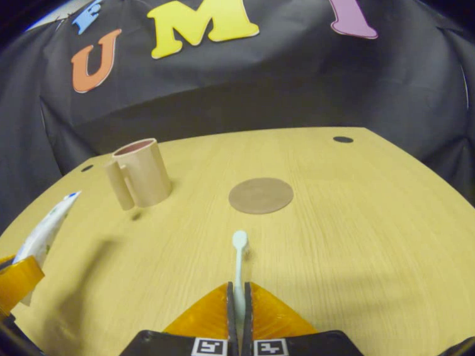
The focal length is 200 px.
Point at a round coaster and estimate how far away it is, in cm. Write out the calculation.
Position in the image: (262, 195)
Edge pixels: (228, 195), (293, 195)
Size in the image = 293 − 228 = 65 px
True size ≈ 9.4 cm
Depth = focal length × true size / size in the image = 200 × 9.4 / 65 = 28.9 cm
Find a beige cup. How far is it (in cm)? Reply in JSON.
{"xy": [136, 168], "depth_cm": 27.4}
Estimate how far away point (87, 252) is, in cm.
22.5
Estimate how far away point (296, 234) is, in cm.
21.7
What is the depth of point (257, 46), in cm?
40.8
